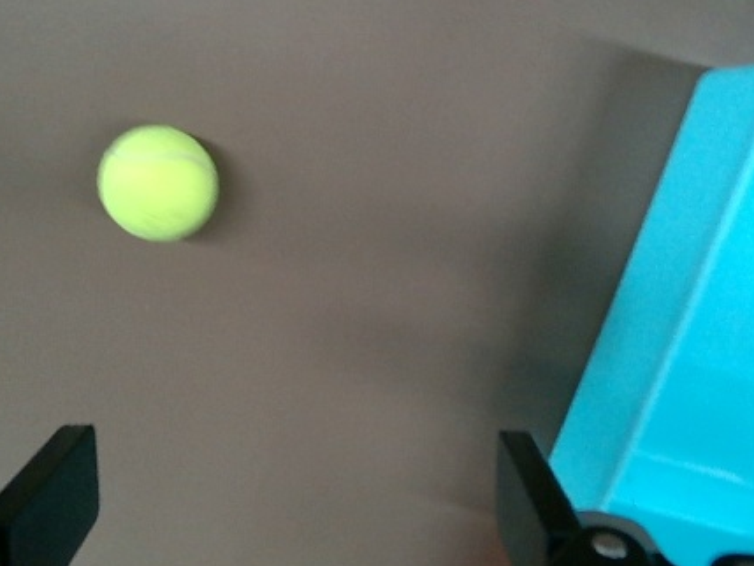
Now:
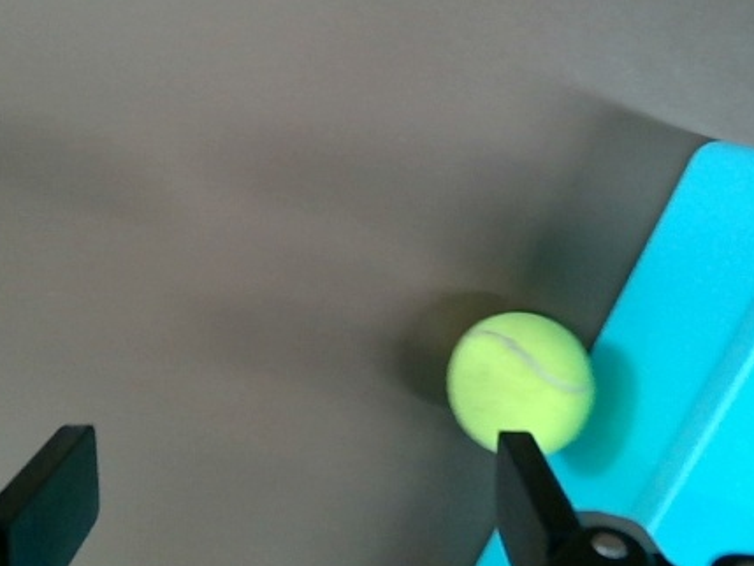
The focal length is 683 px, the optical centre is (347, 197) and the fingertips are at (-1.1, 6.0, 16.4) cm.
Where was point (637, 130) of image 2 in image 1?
[647, 69]
